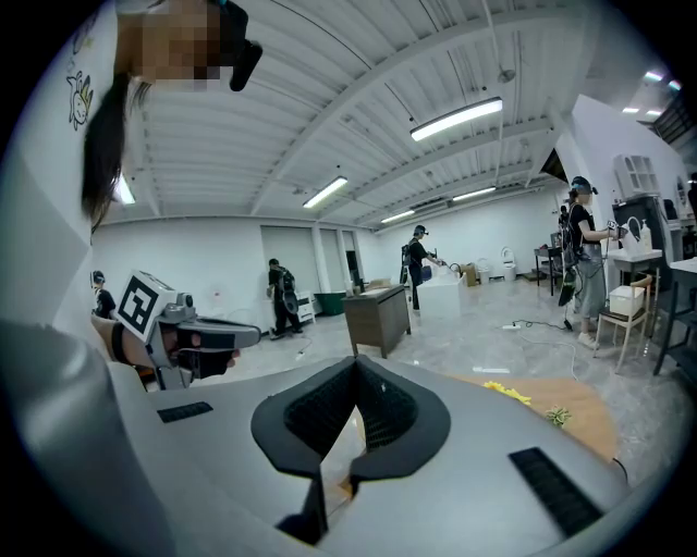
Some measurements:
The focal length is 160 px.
What is the distance between the camera and the point at (370, 158)?
Options: 1.64 metres | 2.51 metres | 3.82 metres
Answer: 2.51 metres
What is the distance between the camera and the point at (317, 222)?
Options: 2.39 metres | 4.87 metres
Answer: 4.87 metres
What is the distance between the camera and the point at (392, 265)?
Options: 20.26 metres | 10.97 metres | 5.94 metres
Answer: 5.94 metres
What is the distance between the camera and the point at (248, 362)?
Options: 4.49 metres | 2.09 metres | 9.66 metres | 0.97 metres
Answer: 2.09 metres
What is the distance between the camera and the point at (412, 327)?
Options: 2.48 metres | 1.68 metres
Answer: 2.48 metres
What is the distance between the camera and the point at (490, 311)?
Options: 2.26 metres | 1.05 metres | 0.49 metres | 0.23 metres
Answer: 2.26 metres
How far back from the lens is the point at (455, 222)?
Options: 9.73 metres | 4.88 metres
Answer: 4.88 metres
